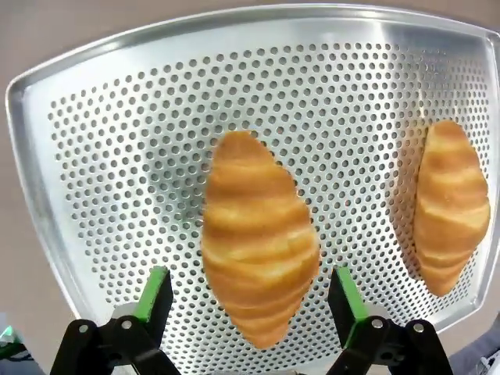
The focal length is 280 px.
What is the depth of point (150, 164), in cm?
16.5
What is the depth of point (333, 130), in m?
0.172
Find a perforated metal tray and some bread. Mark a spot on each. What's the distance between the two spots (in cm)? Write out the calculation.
Perforated metal tray: pixel (119, 121), depth ~ 15.6 cm
Bread: pixel (259, 240), depth ~ 14.0 cm
Difference in the image plane ~ 10.8 cm
Depth difference = 15.6 - 14.0 = 1.6 cm
Total distance = sqrt(difference in the image plane**2 + depth difference**2) = sqrt(10.8**2 + 1.6**2) = 10.9 cm
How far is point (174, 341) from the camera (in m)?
0.203
